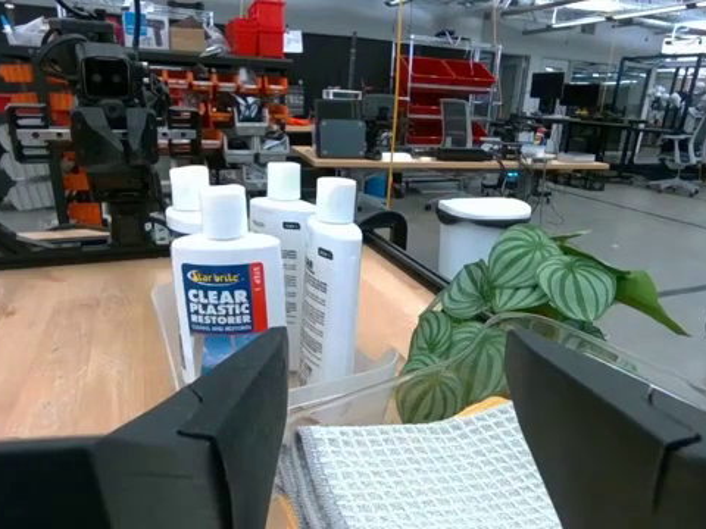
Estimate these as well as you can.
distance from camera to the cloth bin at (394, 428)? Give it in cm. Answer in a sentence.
From the lens, the cloth bin at (394, 428) is about 23.8 centimetres away.

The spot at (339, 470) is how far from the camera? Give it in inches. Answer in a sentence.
Looking through the camera, the spot at (339, 470) is about 8.2 inches away.

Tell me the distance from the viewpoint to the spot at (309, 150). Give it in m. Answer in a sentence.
The spot at (309, 150) has a depth from the camera of 2.587 metres.

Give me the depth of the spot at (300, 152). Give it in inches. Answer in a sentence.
The spot at (300, 152) is at a depth of 99.6 inches.

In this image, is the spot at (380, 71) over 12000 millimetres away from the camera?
no

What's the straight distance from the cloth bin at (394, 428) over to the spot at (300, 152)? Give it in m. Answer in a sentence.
As the crow flies, the cloth bin at (394, 428) to the spot at (300, 152) is 2.407 metres.

